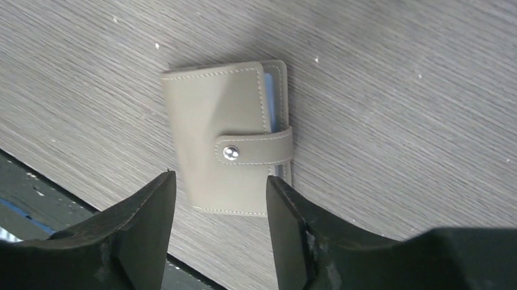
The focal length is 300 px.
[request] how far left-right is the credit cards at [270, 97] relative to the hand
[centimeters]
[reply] right by 2.9 cm
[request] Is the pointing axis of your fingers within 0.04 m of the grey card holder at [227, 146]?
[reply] yep
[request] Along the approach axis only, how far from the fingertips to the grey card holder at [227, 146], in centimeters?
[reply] around 3.6 cm
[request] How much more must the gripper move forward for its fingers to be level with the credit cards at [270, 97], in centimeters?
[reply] around 4.8 cm
